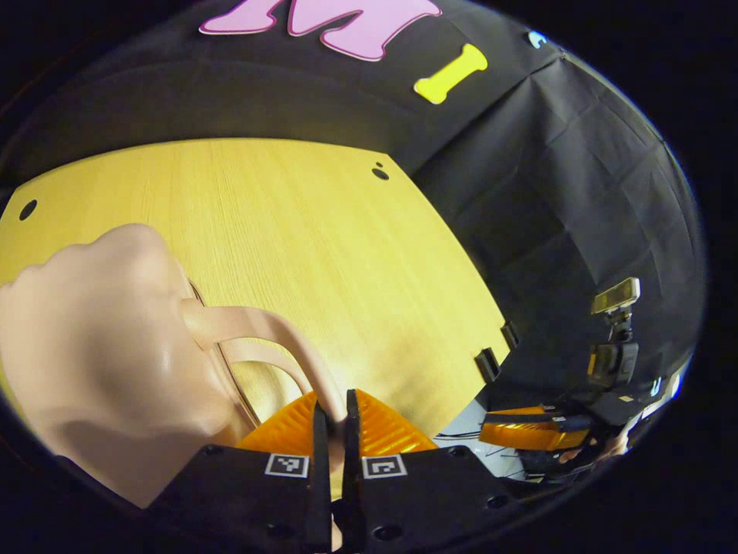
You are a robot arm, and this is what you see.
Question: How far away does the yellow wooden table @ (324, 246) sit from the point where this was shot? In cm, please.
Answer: 39.3 centimeters

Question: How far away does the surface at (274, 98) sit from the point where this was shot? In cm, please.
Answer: 33.2 centimeters

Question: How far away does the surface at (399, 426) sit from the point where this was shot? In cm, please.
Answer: 8.9 centimeters

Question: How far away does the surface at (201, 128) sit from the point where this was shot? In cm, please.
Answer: 30.8 centimeters

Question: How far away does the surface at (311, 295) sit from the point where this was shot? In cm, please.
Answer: 33.6 centimeters

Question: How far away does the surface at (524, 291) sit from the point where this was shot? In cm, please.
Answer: 102.4 centimeters

